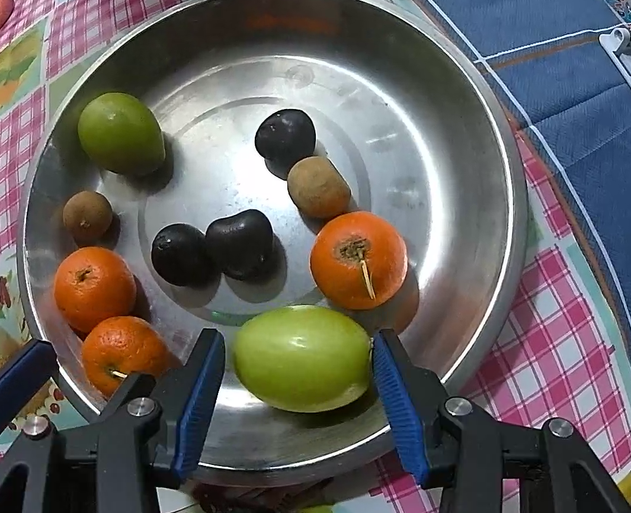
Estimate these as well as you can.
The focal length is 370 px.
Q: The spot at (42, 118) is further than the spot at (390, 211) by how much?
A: Around 0.033 meters
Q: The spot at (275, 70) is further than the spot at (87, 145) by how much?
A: Around 0.028 meters
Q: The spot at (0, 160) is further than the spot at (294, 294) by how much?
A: Around 0.034 meters
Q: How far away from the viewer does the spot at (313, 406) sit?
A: Around 0.116 meters
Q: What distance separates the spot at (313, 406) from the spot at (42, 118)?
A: Around 0.256 meters
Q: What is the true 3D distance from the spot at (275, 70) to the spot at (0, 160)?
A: Around 0.218 meters
